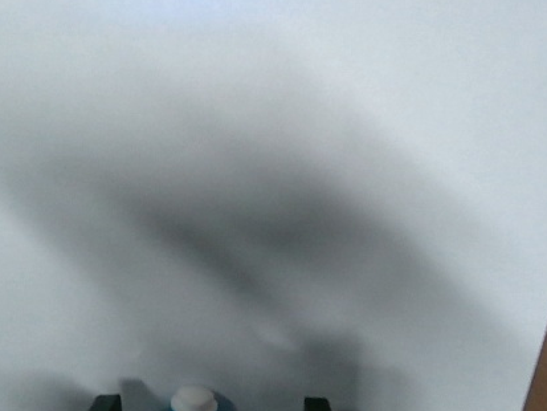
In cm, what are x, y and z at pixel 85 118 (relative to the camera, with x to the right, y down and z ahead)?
(-5.7, -2.6, 15.5)

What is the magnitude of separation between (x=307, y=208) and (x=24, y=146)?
9.0cm

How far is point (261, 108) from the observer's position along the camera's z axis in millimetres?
155

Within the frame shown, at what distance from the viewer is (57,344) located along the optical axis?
0.16 meters

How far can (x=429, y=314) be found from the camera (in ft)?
0.54

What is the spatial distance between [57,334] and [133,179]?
0.06 metres

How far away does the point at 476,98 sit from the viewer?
15.5cm

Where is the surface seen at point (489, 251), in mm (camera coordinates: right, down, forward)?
(67, 14, 161)

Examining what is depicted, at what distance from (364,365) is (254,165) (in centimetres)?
7.4

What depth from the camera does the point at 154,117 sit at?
0.508 feet

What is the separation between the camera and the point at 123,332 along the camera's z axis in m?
0.16

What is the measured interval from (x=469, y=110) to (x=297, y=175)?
5.4cm

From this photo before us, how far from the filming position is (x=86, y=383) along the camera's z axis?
16.6cm

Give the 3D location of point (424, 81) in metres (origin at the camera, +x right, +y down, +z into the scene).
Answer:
(0.044, -0.036, 0.154)

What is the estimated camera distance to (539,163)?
15.8 cm

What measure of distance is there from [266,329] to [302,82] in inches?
3.04

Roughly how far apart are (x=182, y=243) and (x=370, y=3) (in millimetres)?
90

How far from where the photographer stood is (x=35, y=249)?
16.0cm
